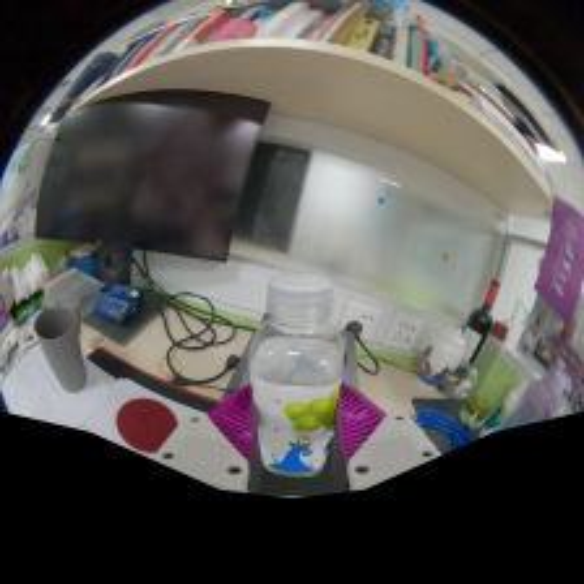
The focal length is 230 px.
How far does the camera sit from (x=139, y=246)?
353mm

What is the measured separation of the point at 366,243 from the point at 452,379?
0.365m

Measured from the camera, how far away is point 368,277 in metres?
0.474

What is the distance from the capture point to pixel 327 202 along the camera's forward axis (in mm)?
432

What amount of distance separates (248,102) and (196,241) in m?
0.274

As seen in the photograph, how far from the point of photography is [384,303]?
0.465 meters

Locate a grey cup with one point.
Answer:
[58,348]

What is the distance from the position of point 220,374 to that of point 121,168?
41.6 centimetres

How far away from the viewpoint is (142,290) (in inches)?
15.70

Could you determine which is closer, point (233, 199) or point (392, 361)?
point (233, 199)

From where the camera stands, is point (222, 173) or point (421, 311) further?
point (421, 311)

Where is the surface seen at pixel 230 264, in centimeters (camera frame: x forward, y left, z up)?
(45.6, 12.9, 5.4)

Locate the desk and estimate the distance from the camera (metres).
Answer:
(183, 397), 0.272 metres

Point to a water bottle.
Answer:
(301,366)

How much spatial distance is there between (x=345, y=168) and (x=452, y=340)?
0.418 meters

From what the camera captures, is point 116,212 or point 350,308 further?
point 350,308

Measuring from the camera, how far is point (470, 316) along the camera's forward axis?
1.404 feet

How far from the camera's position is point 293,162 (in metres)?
0.408

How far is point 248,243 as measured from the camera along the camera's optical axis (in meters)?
0.467

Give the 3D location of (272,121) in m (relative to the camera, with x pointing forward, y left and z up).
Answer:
(0.364, 0.042, 0.343)
